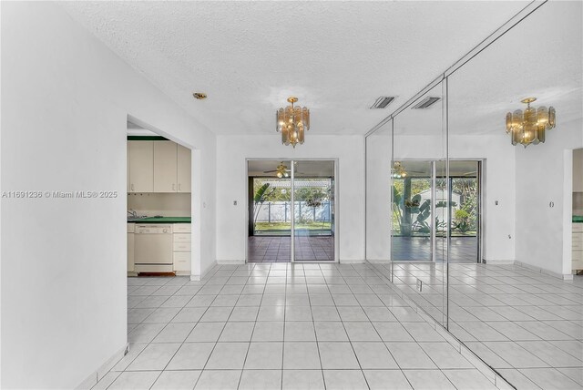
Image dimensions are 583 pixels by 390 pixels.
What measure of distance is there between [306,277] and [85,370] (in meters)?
3.42

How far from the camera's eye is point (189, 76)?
2.95 meters

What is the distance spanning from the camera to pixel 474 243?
3158 mm

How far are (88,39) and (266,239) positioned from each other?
305 inches

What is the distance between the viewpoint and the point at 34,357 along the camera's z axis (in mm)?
1621

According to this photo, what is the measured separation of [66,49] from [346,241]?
17.2ft

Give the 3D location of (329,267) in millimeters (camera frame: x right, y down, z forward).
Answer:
(773, 1481, 5602)

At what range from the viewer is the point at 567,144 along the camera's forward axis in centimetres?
155

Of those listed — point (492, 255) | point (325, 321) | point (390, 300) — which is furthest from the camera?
point (390, 300)

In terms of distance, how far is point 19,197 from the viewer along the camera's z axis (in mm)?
1554

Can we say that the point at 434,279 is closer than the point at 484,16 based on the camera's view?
No

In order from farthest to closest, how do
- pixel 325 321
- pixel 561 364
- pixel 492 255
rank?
pixel 325 321, pixel 492 255, pixel 561 364

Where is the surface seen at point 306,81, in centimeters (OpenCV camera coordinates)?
(17, -128, 309)

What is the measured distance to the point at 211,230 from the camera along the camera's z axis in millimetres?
5543

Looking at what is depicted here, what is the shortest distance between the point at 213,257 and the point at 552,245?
520 centimetres

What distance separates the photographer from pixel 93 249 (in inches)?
84.4

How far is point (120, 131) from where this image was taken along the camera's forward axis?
250cm

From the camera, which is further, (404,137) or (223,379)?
(404,137)

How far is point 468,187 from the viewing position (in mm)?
3705

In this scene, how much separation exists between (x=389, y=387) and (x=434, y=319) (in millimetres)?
1312

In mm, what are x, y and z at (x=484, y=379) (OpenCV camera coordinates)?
(1517, 1452, 2156)

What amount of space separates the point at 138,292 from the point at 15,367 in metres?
2.81

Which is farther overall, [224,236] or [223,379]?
[224,236]
